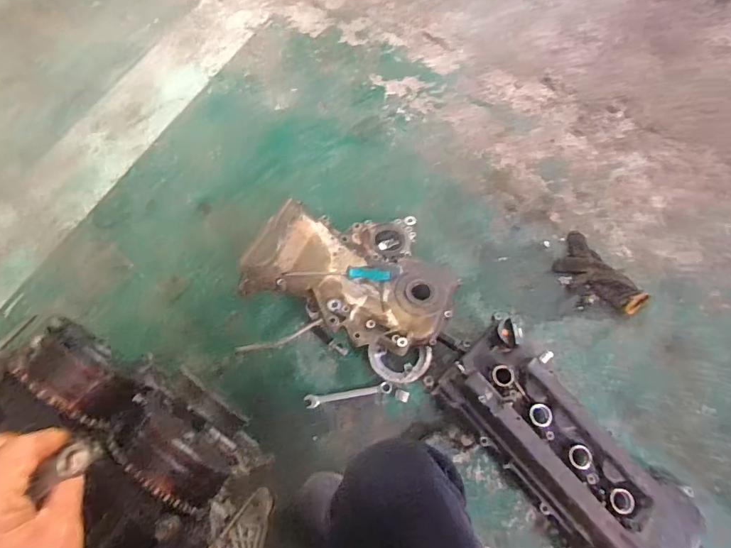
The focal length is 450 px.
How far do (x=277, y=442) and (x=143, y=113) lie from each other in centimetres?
89.6

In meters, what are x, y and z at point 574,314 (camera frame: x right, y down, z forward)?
(0.434, 0.084, 0.949)

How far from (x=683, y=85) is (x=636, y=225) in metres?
0.506

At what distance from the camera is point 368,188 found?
1.060m

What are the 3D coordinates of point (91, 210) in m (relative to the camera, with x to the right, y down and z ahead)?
(-0.637, -0.147, 1.022)

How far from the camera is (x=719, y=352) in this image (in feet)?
3.070

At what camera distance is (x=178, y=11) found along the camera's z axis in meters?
1.284

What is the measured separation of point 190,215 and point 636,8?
51.48 inches

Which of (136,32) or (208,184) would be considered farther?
(136,32)

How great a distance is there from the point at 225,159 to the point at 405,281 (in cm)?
54.3

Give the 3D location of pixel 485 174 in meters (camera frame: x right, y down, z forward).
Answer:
(0.280, -0.234, 1.064)

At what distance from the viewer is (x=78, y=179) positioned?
3.438ft

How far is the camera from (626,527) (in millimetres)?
720

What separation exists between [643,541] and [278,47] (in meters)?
1.341

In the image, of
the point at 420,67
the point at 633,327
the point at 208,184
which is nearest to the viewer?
the point at 633,327

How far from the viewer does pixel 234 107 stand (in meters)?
1.132

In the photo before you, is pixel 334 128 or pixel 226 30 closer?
pixel 334 128

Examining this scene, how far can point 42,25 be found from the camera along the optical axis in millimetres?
1272

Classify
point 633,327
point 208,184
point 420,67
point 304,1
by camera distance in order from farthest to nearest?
point 304,1 → point 420,67 → point 208,184 → point 633,327

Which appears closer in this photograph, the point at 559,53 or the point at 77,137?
the point at 77,137

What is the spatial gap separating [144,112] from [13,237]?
1.420 feet

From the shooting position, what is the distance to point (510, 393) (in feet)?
2.608

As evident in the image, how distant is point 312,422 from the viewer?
840 millimetres
